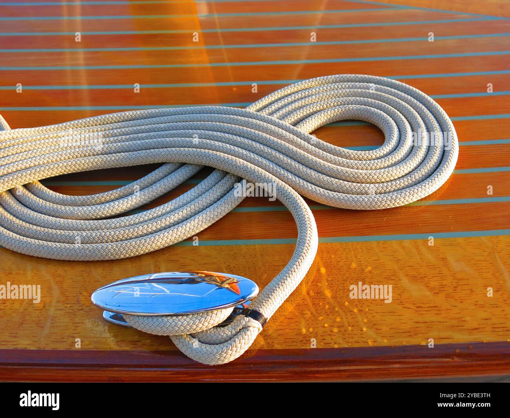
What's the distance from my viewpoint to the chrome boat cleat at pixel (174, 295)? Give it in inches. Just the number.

24.1

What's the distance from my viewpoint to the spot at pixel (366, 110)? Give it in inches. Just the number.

31.5

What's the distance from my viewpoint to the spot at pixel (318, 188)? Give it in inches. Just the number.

28.2

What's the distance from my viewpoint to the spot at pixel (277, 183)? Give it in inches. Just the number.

28.1

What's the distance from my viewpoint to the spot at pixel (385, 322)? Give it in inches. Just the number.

25.4

